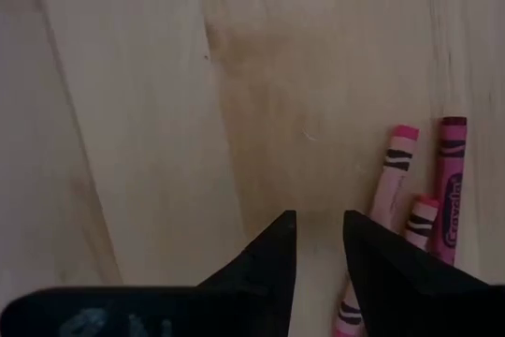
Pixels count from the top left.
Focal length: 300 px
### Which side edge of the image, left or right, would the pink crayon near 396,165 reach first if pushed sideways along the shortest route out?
right

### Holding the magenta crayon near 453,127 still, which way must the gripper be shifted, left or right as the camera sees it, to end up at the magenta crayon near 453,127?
right

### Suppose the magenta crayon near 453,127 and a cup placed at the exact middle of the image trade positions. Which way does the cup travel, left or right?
right

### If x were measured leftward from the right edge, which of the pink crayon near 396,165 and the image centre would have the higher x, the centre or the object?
the centre

